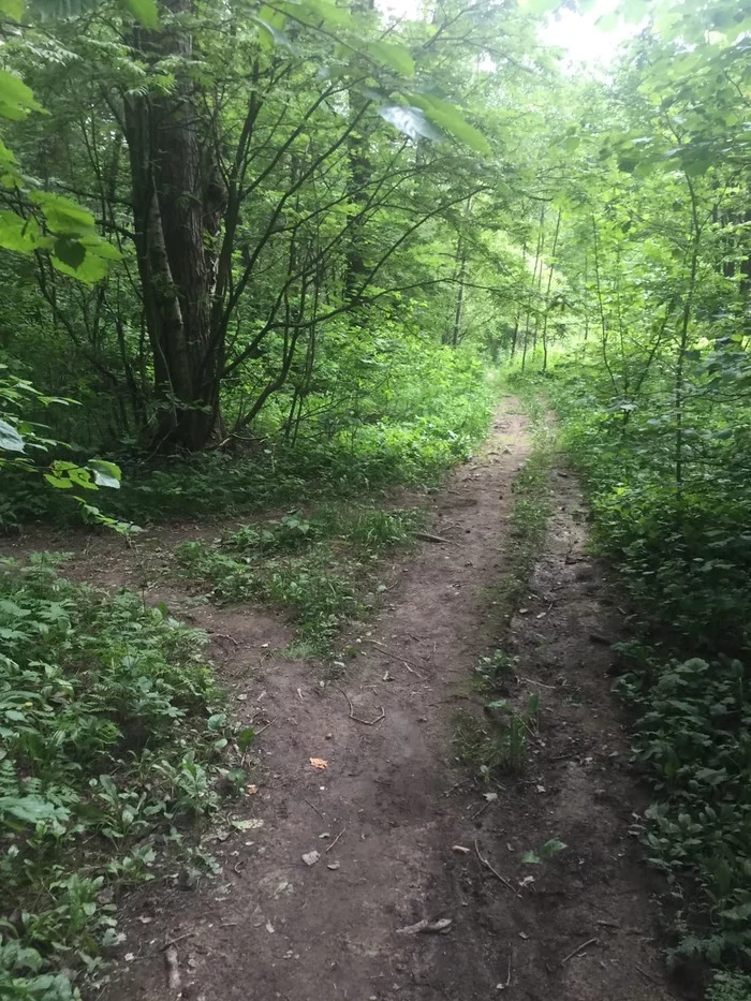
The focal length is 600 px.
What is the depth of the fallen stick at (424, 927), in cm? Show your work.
Endpoints: (397, 930), (451, 925)
Physical span ≈ 24.7 cm
Span in pixels = √((451 − 397)² + (930 − 925)²) = 54 px
Depth = focal length × physical span / span in pixels = 600 × 24.7 / 54 = 274.4 cm
